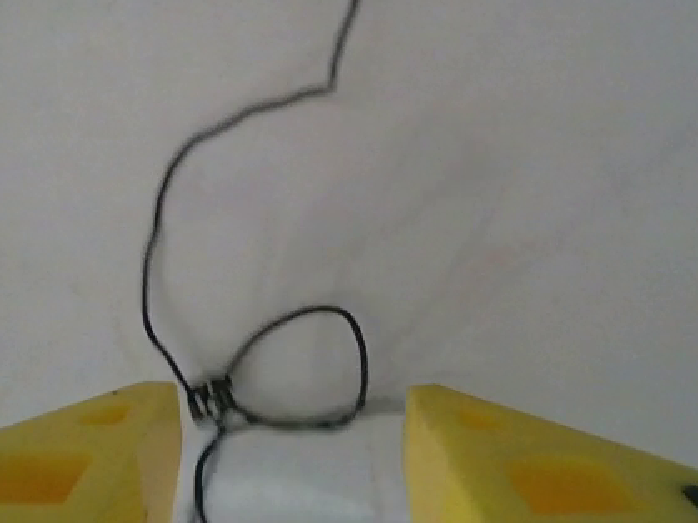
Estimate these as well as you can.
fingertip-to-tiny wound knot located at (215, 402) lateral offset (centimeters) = 2.1 left
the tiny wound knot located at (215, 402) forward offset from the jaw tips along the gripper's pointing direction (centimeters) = 6.7
